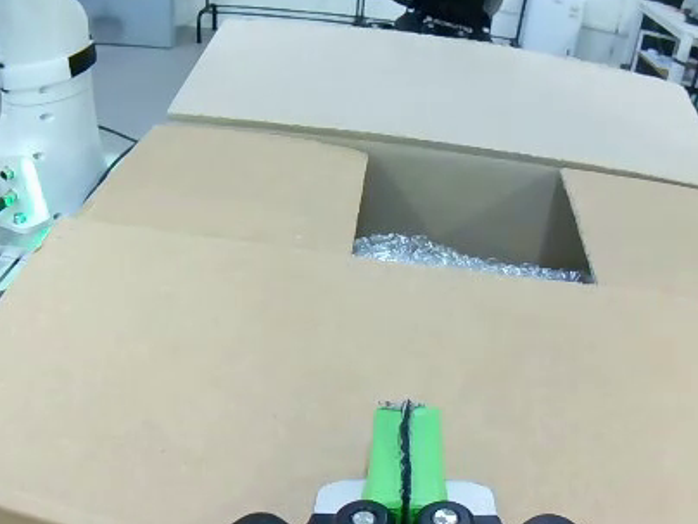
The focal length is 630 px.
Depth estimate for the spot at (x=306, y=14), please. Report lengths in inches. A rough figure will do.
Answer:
Its depth is about 153 inches.
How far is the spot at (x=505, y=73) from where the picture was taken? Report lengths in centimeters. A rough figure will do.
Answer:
Estimated at 39 centimeters.
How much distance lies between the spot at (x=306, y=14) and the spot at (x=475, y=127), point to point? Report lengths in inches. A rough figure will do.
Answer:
The distance is about 153 inches.
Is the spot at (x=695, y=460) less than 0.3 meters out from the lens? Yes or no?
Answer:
yes
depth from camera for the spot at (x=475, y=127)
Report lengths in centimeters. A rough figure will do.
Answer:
I'd say 35 centimeters.
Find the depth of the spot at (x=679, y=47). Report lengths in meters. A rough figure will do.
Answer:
The spot at (x=679, y=47) sits about 2.48 meters away.
